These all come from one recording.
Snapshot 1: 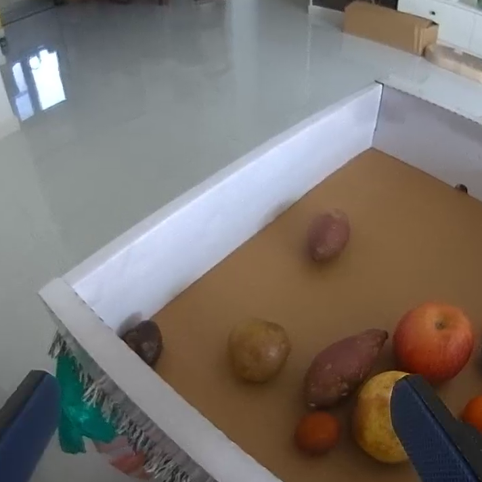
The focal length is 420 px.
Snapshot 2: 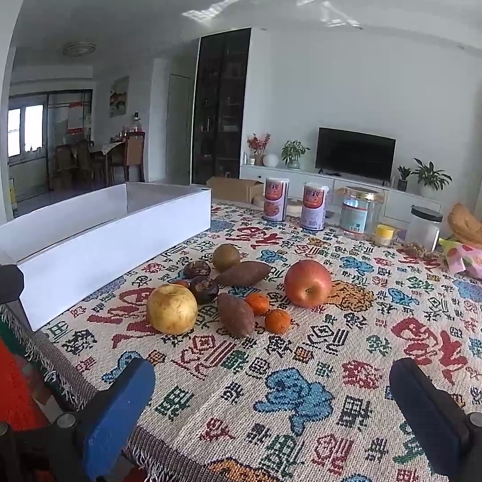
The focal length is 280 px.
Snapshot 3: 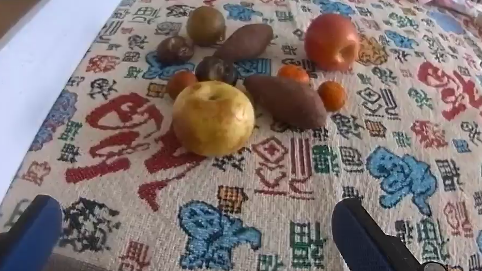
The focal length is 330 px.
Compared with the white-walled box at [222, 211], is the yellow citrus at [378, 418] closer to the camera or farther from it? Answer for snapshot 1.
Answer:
Closer.
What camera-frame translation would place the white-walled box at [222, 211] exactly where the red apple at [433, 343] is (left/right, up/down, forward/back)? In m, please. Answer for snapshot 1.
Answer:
0.156 m right, then 0.103 m down, then 0.084 m back.
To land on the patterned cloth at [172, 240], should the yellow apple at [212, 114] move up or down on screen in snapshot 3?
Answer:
Down.
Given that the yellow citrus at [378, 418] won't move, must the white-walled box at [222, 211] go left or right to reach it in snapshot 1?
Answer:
Right.
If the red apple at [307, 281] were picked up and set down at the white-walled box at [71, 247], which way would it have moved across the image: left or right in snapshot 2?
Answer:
Left.
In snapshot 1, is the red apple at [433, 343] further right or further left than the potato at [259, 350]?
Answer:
Right.
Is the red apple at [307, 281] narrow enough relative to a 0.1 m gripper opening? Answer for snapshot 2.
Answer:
Yes.
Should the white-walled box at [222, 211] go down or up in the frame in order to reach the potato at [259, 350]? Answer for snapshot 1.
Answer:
Down.
